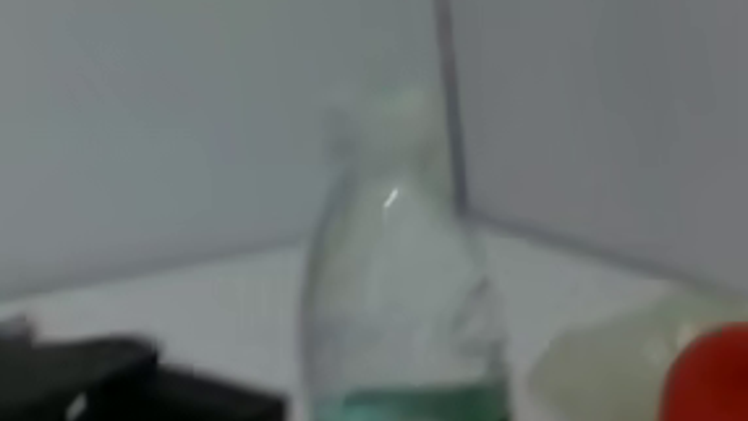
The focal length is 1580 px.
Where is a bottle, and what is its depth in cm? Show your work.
Position in the image: (398, 320)
Opposite edges: (304, 368), (502, 350)
Apparent size = sqrt((502 - 304)**2 + (368 - 350)**2) = 199 px
Actual size ~ 5.6 cm
Distance = focal length * actual size / apparent size = 1580 * 5.6 / 199 = 44.5 cm
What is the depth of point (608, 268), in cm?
91.0
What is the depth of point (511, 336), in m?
0.800
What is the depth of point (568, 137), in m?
0.935
